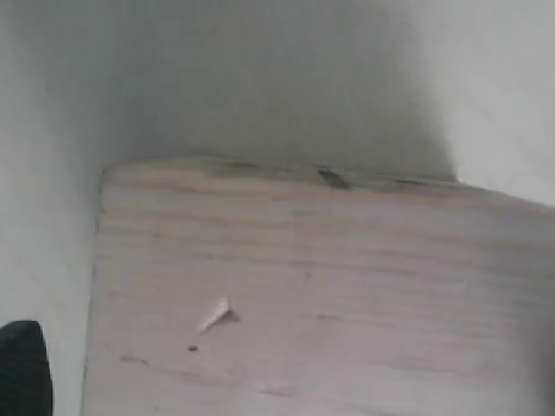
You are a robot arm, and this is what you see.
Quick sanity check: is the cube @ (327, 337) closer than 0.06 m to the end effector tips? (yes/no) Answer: yes
